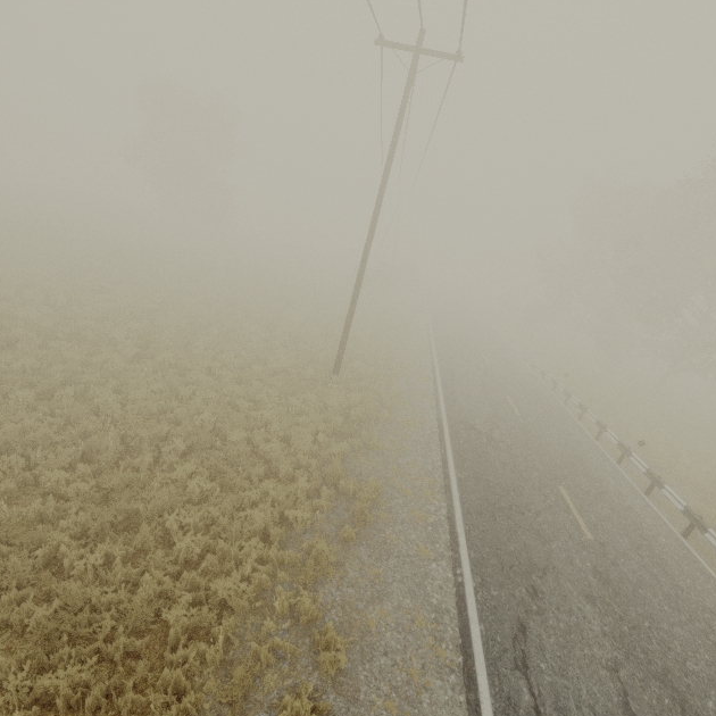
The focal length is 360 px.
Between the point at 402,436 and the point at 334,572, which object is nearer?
the point at 334,572

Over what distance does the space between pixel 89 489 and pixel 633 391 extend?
3394 centimetres

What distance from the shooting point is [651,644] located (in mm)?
7122

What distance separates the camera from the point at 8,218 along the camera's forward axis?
23.6m

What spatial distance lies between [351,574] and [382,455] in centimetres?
437

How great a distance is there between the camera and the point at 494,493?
10.5 metres

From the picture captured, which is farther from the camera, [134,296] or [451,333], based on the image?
[451,333]

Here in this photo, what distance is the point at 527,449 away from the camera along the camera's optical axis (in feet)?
44.7

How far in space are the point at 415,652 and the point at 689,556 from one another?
9.47m

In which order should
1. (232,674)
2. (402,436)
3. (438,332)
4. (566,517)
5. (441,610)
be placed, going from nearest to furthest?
(232,674) < (441,610) < (566,517) < (402,436) < (438,332)

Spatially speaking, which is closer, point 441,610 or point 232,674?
point 232,674

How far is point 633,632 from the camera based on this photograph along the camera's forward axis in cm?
728

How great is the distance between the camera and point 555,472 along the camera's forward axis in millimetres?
12553

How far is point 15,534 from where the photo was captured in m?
6.26

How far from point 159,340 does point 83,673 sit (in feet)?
36.8

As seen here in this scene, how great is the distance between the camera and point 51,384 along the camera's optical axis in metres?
9.52

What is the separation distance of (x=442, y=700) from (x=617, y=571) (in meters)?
5.98

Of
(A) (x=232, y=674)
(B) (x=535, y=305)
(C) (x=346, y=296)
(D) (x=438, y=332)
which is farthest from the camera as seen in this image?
(B) (x=535, y=305)

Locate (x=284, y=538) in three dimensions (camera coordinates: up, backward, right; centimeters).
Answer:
(-375, -754, -152)
